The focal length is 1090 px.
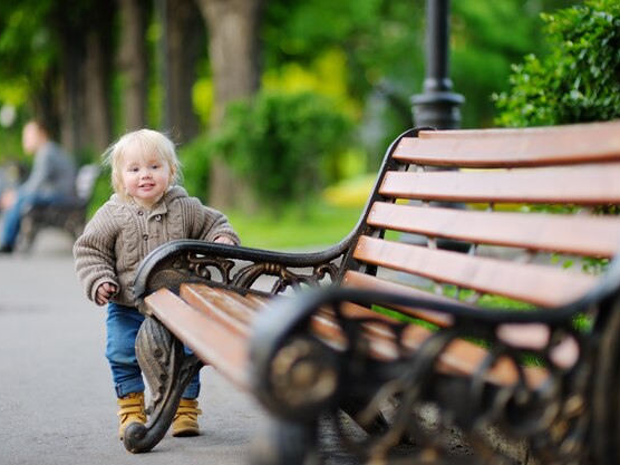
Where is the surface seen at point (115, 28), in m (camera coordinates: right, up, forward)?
(-5.28, 5.53, 29.71)

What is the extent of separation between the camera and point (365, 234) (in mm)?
4417

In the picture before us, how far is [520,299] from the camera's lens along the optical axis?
9.95 ft

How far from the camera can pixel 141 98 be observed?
80.2ft

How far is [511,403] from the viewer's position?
262 cm

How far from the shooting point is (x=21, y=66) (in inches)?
1331

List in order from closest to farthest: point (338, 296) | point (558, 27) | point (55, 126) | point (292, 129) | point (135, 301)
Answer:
1. point (338, 296)
2. point (135, 301)
3. point (558, 27)
4. point (292, 129)
5. point (55, 126)

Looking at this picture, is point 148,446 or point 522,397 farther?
point 148,446

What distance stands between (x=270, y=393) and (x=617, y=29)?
3.33m

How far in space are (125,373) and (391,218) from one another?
1238mm

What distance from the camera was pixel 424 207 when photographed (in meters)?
3.93

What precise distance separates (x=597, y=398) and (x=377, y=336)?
0.63 meters

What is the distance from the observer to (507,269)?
3.17 metres

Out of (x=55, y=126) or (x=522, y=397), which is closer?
(x=522, y=397)

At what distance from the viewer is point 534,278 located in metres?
2.99

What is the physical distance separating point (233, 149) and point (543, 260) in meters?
6.71

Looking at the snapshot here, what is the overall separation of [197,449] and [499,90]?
98.5ft

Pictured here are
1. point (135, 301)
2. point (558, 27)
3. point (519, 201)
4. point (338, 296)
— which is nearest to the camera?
point (338, 296)

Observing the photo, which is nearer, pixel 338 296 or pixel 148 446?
pixel 338 296

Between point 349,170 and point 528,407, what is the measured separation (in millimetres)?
50655

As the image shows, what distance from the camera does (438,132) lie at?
4240 millimetres

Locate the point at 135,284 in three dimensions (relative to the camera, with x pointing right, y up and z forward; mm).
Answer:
(-655, -197, 4108)

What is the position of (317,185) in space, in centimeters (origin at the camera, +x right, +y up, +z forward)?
(11, 68, 1598)
